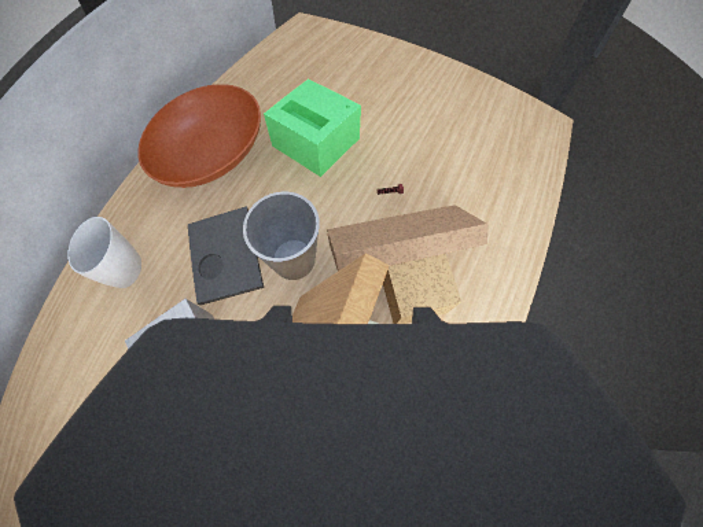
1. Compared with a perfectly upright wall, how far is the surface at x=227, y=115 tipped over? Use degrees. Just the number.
56
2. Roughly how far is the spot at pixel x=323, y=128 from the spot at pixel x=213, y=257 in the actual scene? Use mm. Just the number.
202
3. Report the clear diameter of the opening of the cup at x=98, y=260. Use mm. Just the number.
67
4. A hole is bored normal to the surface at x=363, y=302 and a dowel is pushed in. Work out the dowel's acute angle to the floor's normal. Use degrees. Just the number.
19
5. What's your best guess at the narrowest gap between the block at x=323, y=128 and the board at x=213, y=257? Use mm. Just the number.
93
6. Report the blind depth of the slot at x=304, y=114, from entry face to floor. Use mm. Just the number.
22
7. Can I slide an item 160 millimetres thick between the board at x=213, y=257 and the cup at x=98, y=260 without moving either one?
No.
